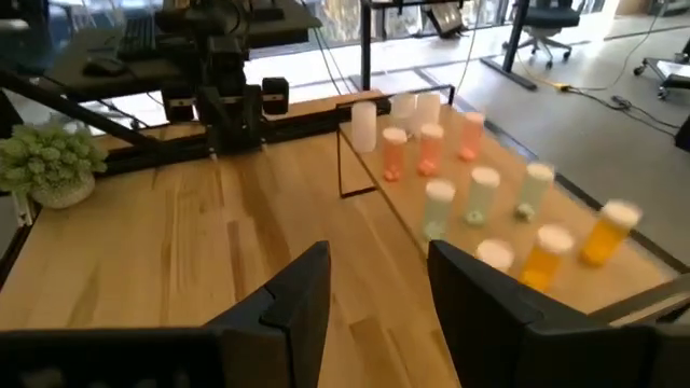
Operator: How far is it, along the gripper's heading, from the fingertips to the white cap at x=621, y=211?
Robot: Approximately 18.5 cm
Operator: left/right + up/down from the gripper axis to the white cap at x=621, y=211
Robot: Right by 22.6 cm / down by 6.6 cm
